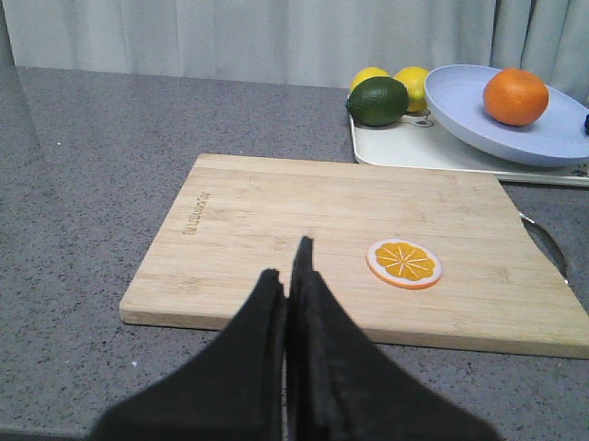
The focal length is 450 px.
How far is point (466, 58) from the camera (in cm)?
75.7
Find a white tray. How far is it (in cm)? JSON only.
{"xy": [401, 144], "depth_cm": 59.3}
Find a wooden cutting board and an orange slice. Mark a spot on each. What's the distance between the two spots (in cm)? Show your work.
Wooden cutting board: at (242, 211), depth ~ 41.3 cm
Orange slice: at (401, 262), depth ~ 35.6 cm
Offset in the image plane ~ 13.8 cm
Depth offset = 41.3 - 35.6 = 5.7 cm
Distance = sqrt(offset in the image plane**2 + depth offset**2) = sqrt(13.8**2 + 5.7**2) = 14.9 cm
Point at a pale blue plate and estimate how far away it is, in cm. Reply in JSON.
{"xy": [555, 141], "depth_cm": 57.0}
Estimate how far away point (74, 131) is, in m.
0.581
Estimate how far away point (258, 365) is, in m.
0.073
